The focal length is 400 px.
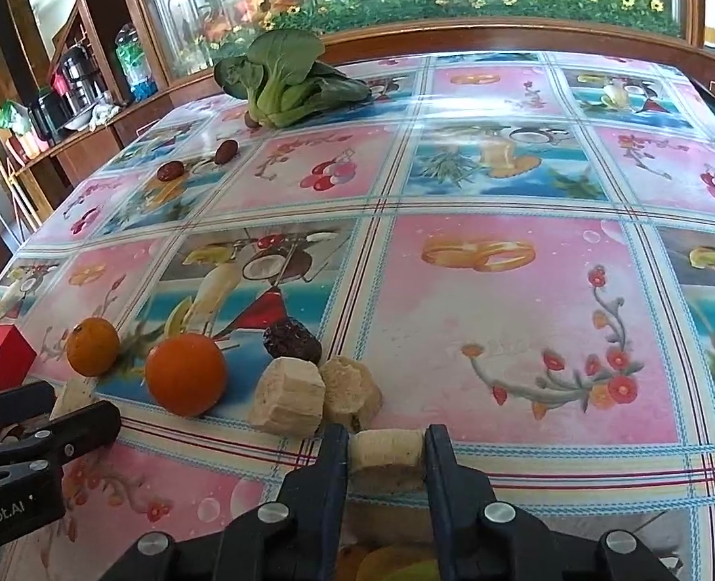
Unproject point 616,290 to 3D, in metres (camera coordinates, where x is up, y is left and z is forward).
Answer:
(0.003, -0.112, 0.150)

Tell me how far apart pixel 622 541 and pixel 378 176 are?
0.24 meters

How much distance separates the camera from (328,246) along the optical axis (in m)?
0.21

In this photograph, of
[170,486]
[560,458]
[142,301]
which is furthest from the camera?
[142,301]

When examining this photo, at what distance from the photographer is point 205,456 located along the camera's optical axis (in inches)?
5.38

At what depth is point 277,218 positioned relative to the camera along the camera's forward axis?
24.6 centimetres

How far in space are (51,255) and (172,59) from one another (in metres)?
1.25

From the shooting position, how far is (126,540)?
0.373 ft

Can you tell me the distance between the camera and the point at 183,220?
28.2cm

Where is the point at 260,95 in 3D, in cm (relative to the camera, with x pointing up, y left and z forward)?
(19.4, 9.8, 36.0)

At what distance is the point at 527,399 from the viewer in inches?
4.96

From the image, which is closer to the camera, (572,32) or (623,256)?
(623,256)

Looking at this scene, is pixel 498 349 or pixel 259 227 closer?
pixel 498 349

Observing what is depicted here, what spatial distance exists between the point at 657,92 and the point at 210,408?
490 mm

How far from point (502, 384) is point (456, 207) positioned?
0.372ft

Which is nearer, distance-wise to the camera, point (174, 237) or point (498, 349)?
point (498, 349)

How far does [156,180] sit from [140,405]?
11.57 inches

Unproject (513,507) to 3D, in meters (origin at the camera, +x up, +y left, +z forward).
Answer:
(-0.043, -0.031, 0.068)

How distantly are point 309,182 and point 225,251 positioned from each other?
0.256ft

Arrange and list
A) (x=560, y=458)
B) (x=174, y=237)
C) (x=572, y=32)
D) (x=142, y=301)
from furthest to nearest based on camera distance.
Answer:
(x=572, y=32) → (x=174, y=237) → (x=142, y=301) → (x=560, y=458)

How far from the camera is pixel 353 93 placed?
353 mm

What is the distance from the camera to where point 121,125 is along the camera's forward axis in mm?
1210

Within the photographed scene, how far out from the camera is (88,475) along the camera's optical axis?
138mm
